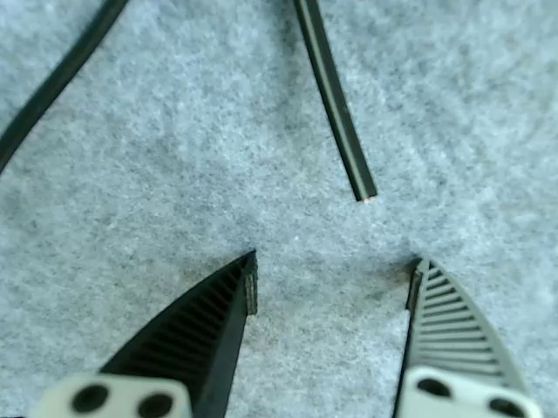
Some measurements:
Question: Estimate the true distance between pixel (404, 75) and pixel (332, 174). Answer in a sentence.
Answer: It comes to 2.9 cm.

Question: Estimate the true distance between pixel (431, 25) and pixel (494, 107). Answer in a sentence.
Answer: It comes to 2.4 cm.

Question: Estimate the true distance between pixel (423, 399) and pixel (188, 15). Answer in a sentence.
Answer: It comes to 9.0 cm.

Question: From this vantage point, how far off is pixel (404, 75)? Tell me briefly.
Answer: Estimated at 8.9 cm.

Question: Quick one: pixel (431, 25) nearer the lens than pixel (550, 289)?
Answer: Yep

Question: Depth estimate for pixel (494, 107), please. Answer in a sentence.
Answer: The camera is 9.0 cm from pixel (494, 107).

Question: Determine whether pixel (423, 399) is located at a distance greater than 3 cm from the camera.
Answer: Yep

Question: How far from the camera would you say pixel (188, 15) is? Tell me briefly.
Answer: Roughly 8.7 cm.

